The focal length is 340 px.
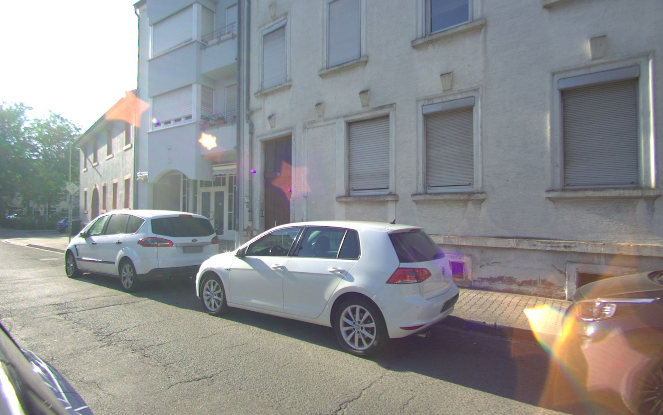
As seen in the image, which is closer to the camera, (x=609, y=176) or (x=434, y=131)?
(x=609, y=176)

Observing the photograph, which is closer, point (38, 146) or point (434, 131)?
point (434, 131)

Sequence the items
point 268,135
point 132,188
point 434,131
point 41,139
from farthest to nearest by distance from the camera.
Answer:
1. point 41,139
2. point 132,188
3. point 268,135
4. point 434,131

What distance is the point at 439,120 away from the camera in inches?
283

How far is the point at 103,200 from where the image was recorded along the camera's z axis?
20.7 m

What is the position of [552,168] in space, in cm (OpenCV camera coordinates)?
(381, -62, 581)

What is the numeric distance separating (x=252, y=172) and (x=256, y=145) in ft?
2.60

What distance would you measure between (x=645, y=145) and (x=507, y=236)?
7.58 ft

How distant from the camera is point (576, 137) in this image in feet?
18.8

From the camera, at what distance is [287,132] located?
32.1 ft

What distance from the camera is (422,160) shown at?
7.21 m

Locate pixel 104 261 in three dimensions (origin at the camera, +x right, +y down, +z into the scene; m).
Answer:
(-4.75, 1.14, 7.37)

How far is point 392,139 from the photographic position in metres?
7.62

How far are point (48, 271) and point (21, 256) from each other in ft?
16.6

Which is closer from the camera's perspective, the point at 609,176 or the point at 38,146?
the point at 609,176

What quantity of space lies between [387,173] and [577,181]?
138 inches

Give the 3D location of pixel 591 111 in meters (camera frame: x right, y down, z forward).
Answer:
(4.31, -1.49, 5.60)

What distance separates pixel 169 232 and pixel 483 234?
5.98 metres

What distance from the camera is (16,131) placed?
46.8 m

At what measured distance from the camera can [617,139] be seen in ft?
17.8

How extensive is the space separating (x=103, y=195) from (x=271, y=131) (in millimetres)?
16018

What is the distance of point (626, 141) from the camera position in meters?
5.34

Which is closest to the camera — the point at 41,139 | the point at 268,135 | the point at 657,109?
the point at 657,109
